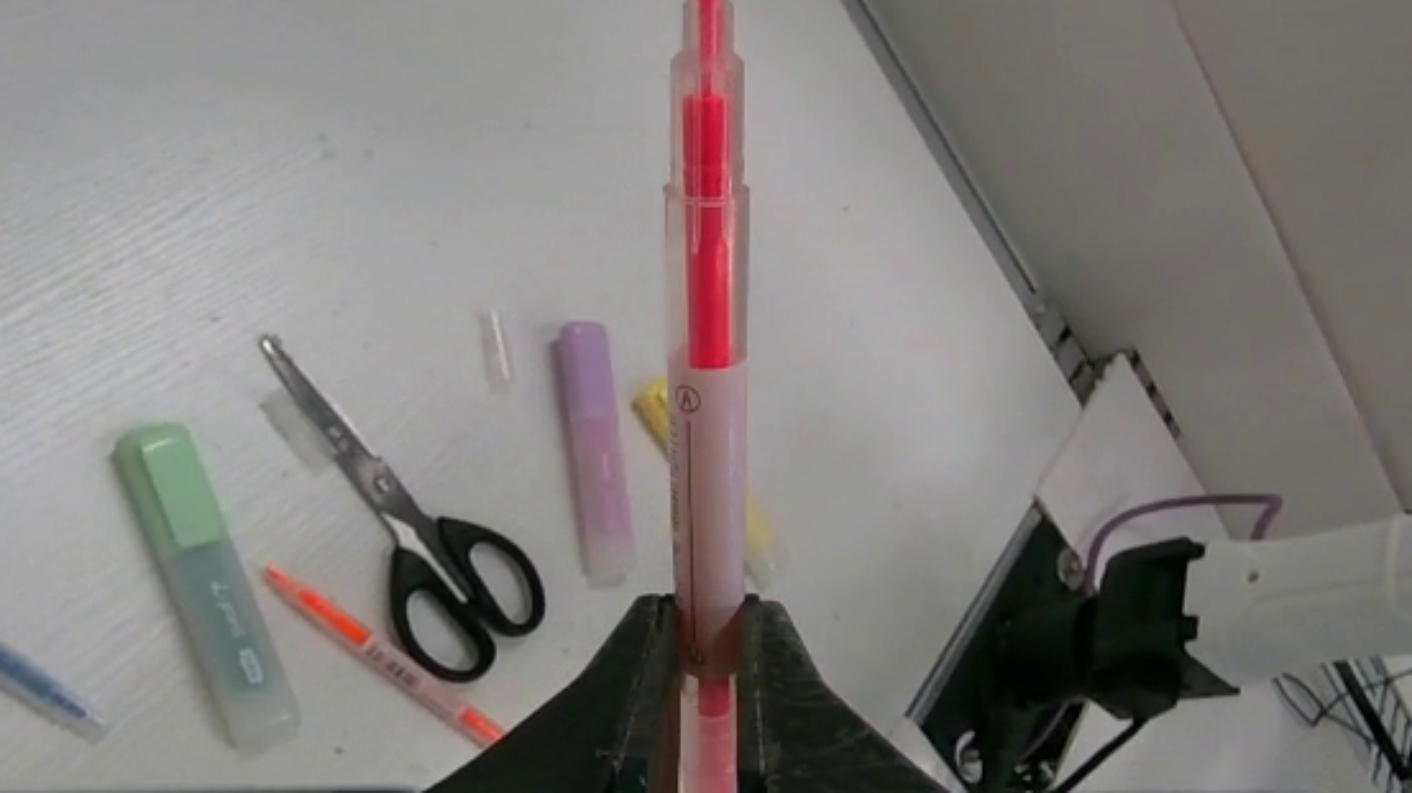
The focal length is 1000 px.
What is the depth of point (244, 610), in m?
0.352
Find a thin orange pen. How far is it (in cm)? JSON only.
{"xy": [308, 602], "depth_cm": 37.4}
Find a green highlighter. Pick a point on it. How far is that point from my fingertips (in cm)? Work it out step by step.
Where the fingertips would meet: at (717, 617), depth ~ 14.9 cm
Green highlighter: at (154, 456), depth ~ 34.2 cm
Forward = object depth - fingertip depth = 34.2 - 14.9 = 19.3 cm
Right of the fingertips ~ -20.2 cm
Down from the fingertips ~ -3.4 cm
Total distance = sqrt(forward**2 + right**2 + down**2) = sqrt(19.3**2 + (-20.2)**2 + (-3.4)**2) = 28.1 cm
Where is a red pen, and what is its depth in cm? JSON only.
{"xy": [707, 200], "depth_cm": 10.9}
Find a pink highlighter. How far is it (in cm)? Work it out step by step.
Location: (581, 341)
Edge pixels: (579, 323), (612, 585)
Span in pixels = sqrt((612 - 579)**2 + (585 - 323)**2) = 264 px
Real span ~ 12.1 cm
Depth = focal length * real span / span in pixels = 1000 * 12.1 / 264 = 45.8 cm
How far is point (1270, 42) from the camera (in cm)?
61.8
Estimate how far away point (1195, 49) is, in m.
0.642
